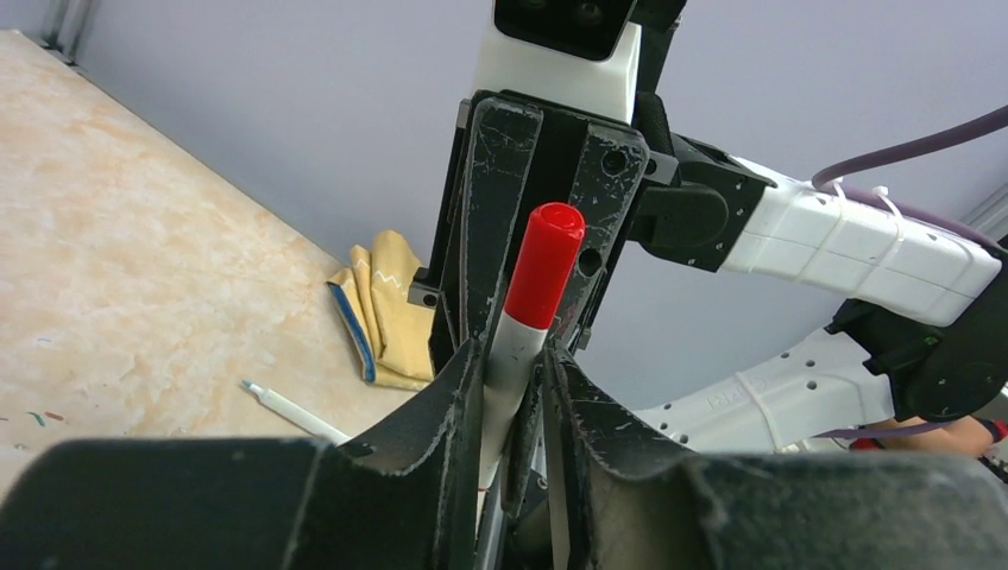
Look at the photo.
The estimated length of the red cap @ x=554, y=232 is 0.03 meters.
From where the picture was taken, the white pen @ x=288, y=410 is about 0.42 meters away.
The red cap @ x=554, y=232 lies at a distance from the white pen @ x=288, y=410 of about 0.38 meters.
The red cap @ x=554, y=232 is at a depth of 0.12 meters.
